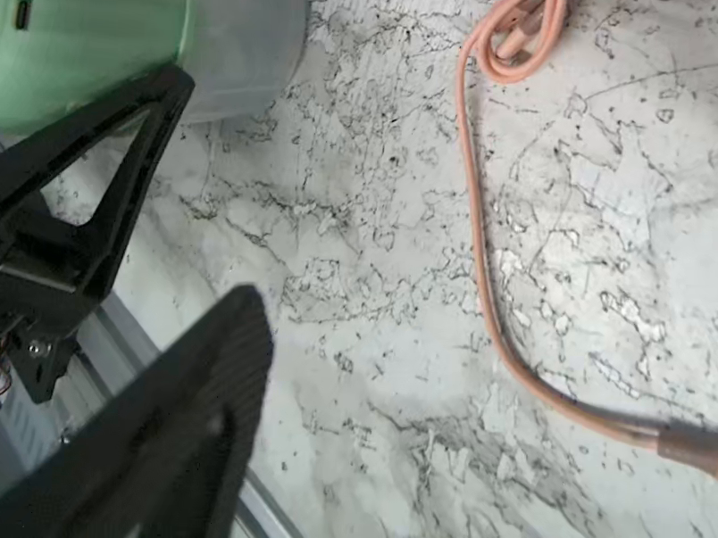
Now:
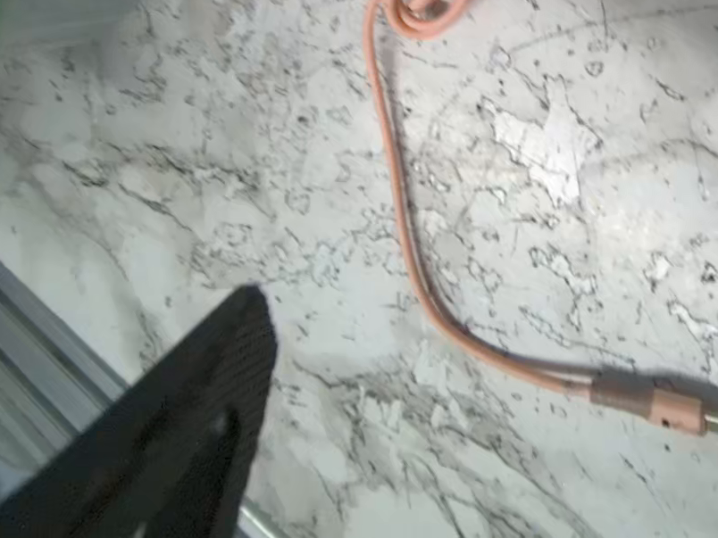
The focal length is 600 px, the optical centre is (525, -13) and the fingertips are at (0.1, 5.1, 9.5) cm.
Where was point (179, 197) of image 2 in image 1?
[277, 231]
